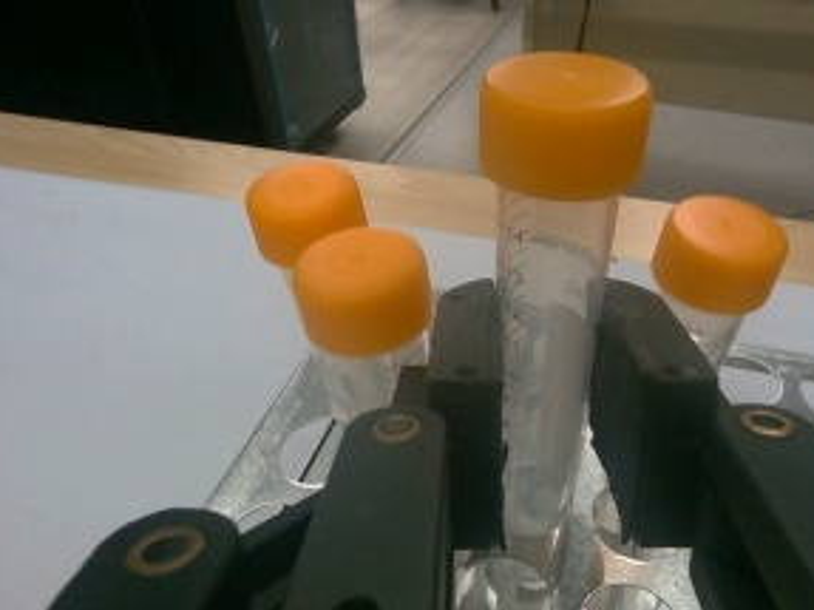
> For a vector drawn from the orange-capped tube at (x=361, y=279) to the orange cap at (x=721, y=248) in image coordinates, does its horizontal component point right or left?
right
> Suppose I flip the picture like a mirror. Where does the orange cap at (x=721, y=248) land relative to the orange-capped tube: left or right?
left
